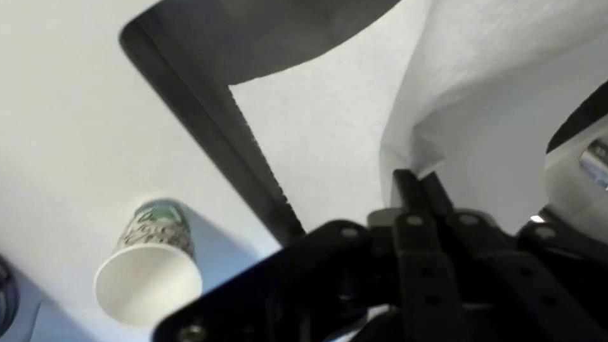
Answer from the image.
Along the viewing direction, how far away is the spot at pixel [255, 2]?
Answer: Somewhere near 452 mm.
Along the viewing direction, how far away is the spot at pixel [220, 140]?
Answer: Somewhere near 498 mm.
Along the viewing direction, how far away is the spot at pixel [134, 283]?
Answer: Somewhere near 451 mm.
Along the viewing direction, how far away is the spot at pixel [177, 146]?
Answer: Somewhere near 480 mm.
